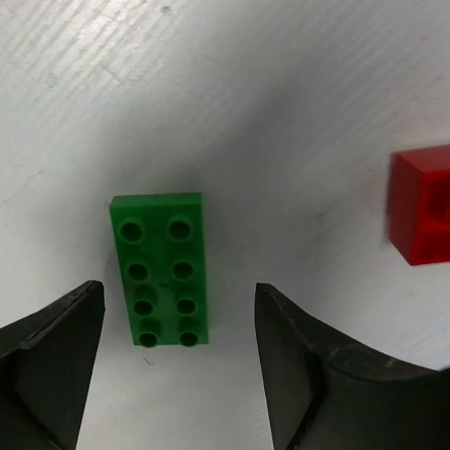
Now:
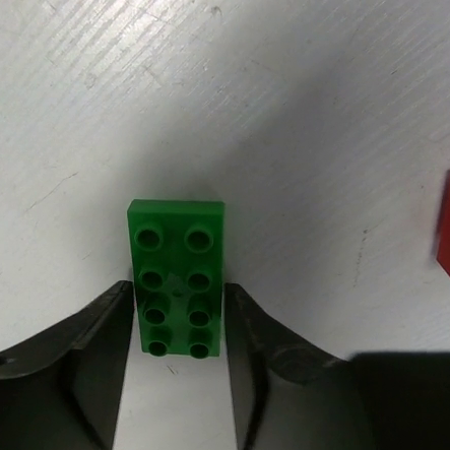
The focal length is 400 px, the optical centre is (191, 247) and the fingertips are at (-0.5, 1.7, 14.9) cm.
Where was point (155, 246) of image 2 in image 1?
[139, 239]
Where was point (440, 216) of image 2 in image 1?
[388, 197]
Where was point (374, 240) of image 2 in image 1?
[330, 223]
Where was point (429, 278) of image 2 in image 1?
[384, 257]
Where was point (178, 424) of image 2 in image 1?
[168, 414]
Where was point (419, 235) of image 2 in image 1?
[371, 215]
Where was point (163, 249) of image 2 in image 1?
[146, 241]
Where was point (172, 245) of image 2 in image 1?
[154, 236]
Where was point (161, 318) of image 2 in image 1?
[149, 309]
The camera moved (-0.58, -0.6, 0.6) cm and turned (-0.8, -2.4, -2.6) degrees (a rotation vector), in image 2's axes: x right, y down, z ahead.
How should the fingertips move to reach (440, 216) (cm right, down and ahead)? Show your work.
Same point in image 1: (388, 197)
Lens distortion: small
With the camera's turn undone = (388, 197) rotated by (0.8, 2.4, 2.6) degrees = (412, 200)
Parallax in x = 412 - 440 = -28 px
Pixels from centre = 412 - 191 = 221 px
Depth = (focal length * move right - pixels from centre * move ahead) / parallax = (400 * (-0.58) - 221 * 0.6) / (-28) = (-232 - 132.6) / (-28) = -364.6 / (-28) = 13.0 cm
Right of the camera = (x - centre x) * depth / focal length = (440 - 191) * 13.0 / 400 = 8.1 cm
Down from the camera = (y - centre y) * depth / focal length = (216 - 247) * 13.0 / 400 = -1.0 cm
From the fingertips = (right, down, depth) - fingertips = (8.1, -1.0, 13.0) - (-0.5, 1.7, 14.9) = (8.6, -2.7, -1.9) cm
Between the fingers? no
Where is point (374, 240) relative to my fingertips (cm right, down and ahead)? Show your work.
Same point in image 1: (330, 223)
Lens distortion: small
With the camera's turn undone = (330, 223) rotated by (0.8, 2.4, 2.6) degrees = (350, 224)
Parallax in x = 350 - 374 = -24 px
Pixels from centre = 350 - 191 = 159 px
Depth = (focal length * move right - pixels from centre * move ahead) / parallax = (400 * (-0.58) - 159 * 0.6) / (-24) = (-232 - 95.4) / (-24) = -327.4 / (-24) = 13.6 cm
Right of the camera = (x - centre x) * depth / focal length = (374 - 191) * 13.6 / 400 = 6.2 cm
Down from the camera = (y - centre y) * depth / focal length = (240 - 247) * 13.6 / 400 = -0.2 cm
From the fingertips = (right, down, depth) - fingertips = (6.2, -0.2, 13.6) - (-0.5, 1.7, 14.9) = (6.7, -1.9, -1.3) cm
Between the fingers? no
